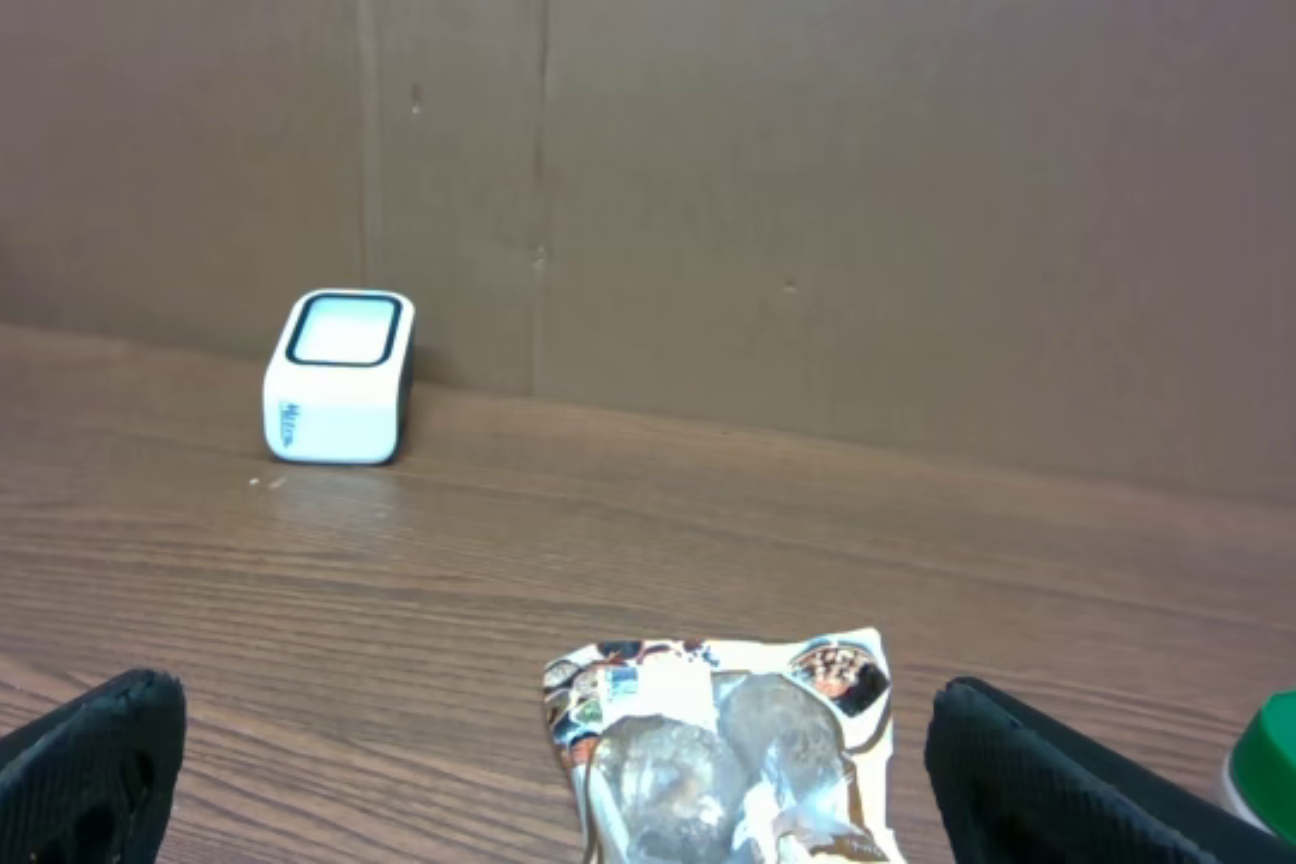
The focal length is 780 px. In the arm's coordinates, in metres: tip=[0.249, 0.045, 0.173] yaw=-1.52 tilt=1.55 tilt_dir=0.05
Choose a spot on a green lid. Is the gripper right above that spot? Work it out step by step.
Green lid: pixel (1282, 754)
Going straight down, the gripper lands: below the image
Offset right in the image ≈ 0.225 m
Offset up in the image ≈ 0.099 m
Image right, in the arm's axes = (cos(yaw), sin(yaw)) = (cos(-1.52), sin(-1.52)) = (0.051, -0.999)
Image up, in the arm's axes = (-sin(yaw), cos(yaw)) = (0.999, 0.051)
Move = offset right * image right + offset up * image up = 0.225 * (0.051, -0.999) + 0.099 * (0.999, 0.051) = (0.110, -0.220) m
Target = tip + move = (0.249, 0.045) + (0.110, -0.220) = (0.359, -0.175) m
Length of the move = sqrt(0.110^2 + (-0.220)^2) = 0.246 m
Lined up (within 0.02 m)? 0.246 >= 0.02, so no
